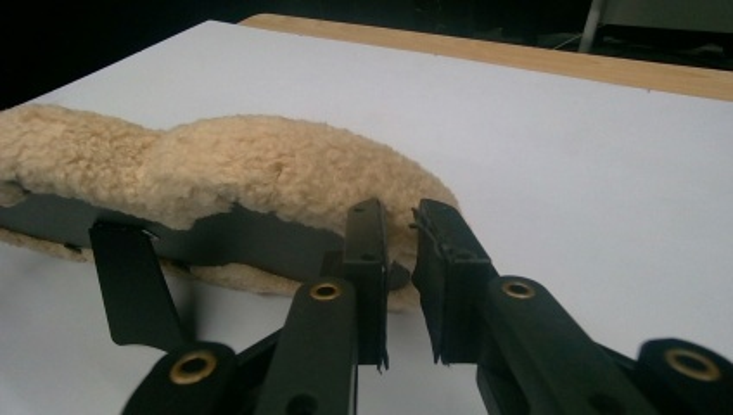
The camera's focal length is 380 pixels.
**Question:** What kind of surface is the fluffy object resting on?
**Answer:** It is resting on a plain white surface, like a sheet of paper or board.

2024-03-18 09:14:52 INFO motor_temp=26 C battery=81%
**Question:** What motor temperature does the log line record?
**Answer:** 26 C

**Question:** Work out how far the spot at column 128, row 286 is from the surface at column 462, row 312. I need it in millimeters.
**Answer:** 169 mm.

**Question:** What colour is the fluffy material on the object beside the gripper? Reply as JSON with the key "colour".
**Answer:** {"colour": "beige"}

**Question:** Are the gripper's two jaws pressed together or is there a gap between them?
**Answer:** There is a gap between the two jaws, so they are slightly open.

**Question:** How far back from the lens is the surface at column 460, row 189 in millimeters?
**Answer:** 265 mm.

